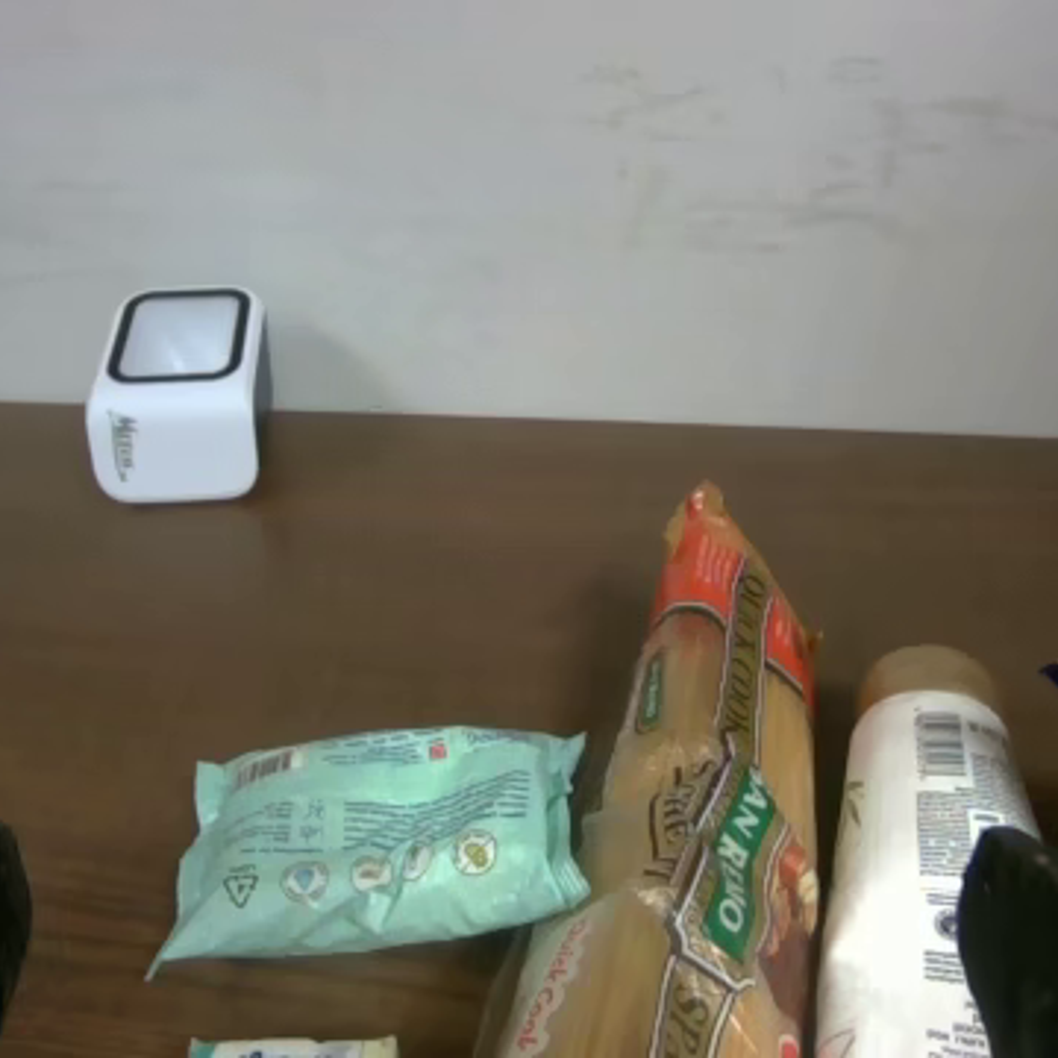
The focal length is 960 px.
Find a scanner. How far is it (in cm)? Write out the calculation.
Pixel: (177, 398)
Opposite edges: (89, 396), (265, 396)
Size in pixels = 265 - 89 = 176 px
Actual size ≈ 9.3 cm
Distance from the camera = focal length * actual size / size in pixels = 960 * 9.3 / 176 = 50.7 cm
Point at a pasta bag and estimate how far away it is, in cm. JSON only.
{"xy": [689, 856], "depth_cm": 24.0}
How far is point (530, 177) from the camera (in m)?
0.56
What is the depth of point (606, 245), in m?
0.57
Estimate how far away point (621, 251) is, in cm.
57.4
